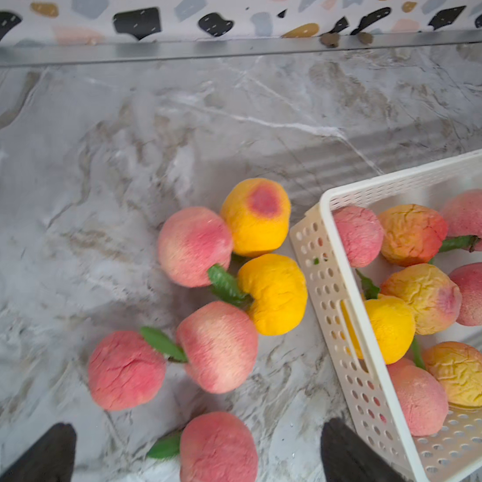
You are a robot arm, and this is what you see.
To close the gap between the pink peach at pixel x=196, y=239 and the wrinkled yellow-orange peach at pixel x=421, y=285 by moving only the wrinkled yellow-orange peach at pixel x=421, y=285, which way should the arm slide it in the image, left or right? left
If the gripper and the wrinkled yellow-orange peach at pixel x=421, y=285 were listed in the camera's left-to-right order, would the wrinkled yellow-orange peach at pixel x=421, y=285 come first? no
